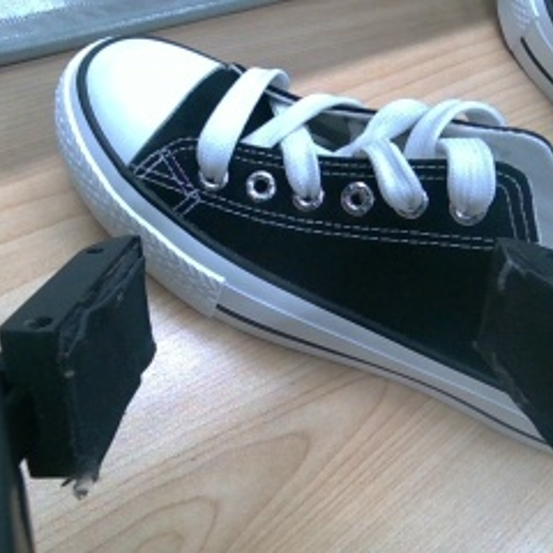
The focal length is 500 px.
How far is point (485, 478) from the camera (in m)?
0.177
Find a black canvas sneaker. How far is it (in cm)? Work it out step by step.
Location: (321, 210)
Endpoints: (358, 366), (460, 102)
Span in pixels = √((460 - 358)² + (366 - 102)²) = 283 px
Real span ≈ 9.1 cm
Depth = focal length · real span / span in pixels = 500 · 9.1 / 283 = 16.1 cm
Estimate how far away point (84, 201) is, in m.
0.179
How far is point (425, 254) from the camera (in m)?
0.148
